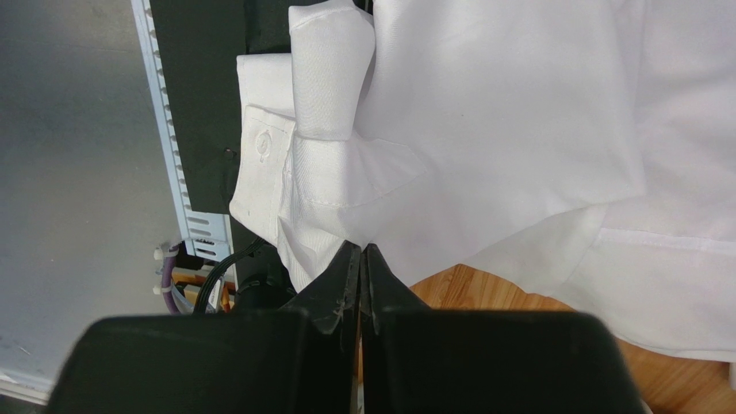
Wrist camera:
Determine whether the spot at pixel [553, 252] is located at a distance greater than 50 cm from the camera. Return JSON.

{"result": false}

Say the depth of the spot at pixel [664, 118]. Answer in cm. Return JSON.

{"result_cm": 18.6}

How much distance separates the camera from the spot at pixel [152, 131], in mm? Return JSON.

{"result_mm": 246}

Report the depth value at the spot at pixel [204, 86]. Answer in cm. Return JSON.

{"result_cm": 22.0}

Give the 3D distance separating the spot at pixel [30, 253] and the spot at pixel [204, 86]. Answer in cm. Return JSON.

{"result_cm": 28.2}

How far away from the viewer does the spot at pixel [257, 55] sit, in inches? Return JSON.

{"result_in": 8.0}

